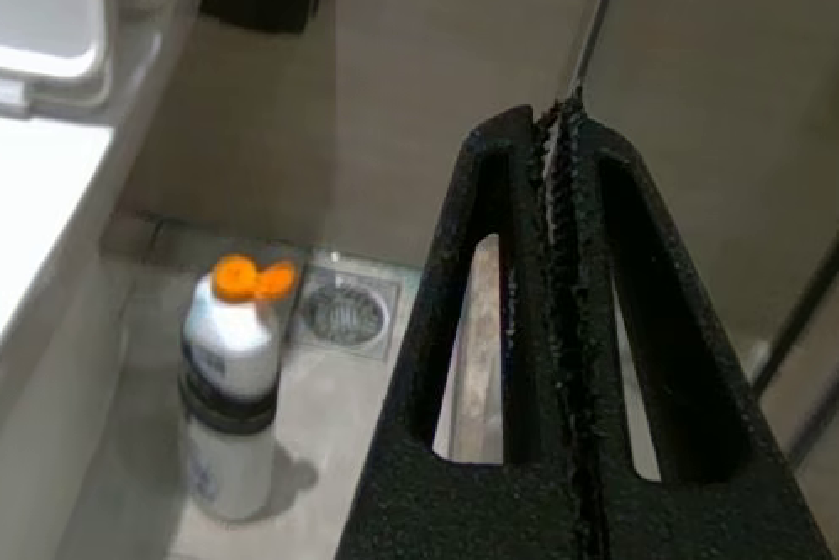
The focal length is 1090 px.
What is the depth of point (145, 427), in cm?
95.1
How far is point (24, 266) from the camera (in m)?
0.53
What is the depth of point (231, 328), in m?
0.75
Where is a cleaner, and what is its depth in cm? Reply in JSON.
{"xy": [234, 316], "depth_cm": 74.4}
